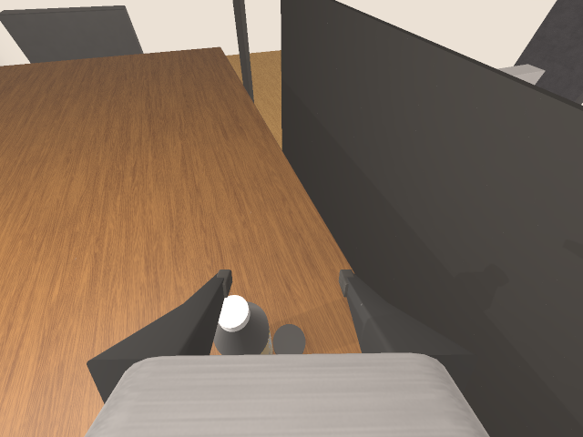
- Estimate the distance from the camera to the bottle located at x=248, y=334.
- 23.9 cm
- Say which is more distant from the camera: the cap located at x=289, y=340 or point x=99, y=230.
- Point x=99, y=230
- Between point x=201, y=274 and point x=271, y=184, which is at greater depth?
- Point x=271, y=184
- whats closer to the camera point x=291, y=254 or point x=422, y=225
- Point x=291, y=254
